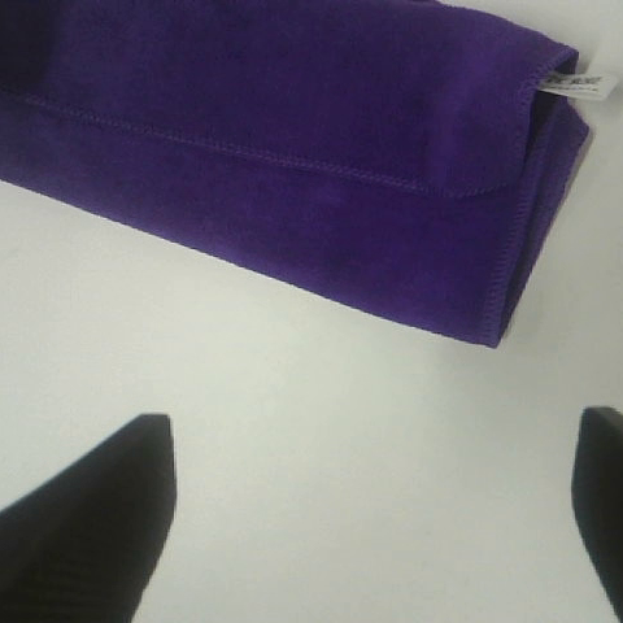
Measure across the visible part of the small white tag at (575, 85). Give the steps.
Physical span: about 3.0 cm
Endpoints: (540, 85), (613, 87)
Apparent span = sqrt((613 - 540)^2 + (87 - 85)^2) = 73 px
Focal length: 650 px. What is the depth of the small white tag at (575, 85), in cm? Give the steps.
Depth = focal length * physical span / apparent span = 650 * 3.0 / 73 = 26.7 cm
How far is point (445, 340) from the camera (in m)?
0.281
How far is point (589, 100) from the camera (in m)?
0.262
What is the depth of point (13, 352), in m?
0.320
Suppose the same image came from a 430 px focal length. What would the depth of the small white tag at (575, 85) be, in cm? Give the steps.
Depth = focal length * physical span / apparent span = 430 * 3.0 / 73 = 17.7 cm
